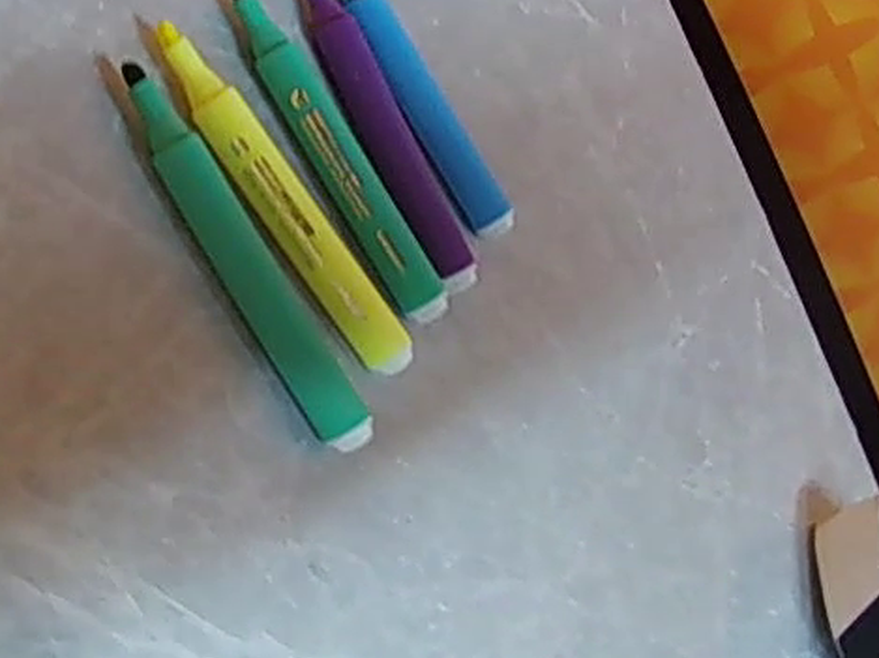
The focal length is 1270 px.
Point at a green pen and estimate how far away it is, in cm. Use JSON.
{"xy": [216, 222], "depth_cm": 33.4}
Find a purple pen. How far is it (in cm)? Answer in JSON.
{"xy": [342, 47], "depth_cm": 40.9}
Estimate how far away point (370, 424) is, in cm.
37.1
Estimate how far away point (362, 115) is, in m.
0.409
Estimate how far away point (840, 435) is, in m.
0.675
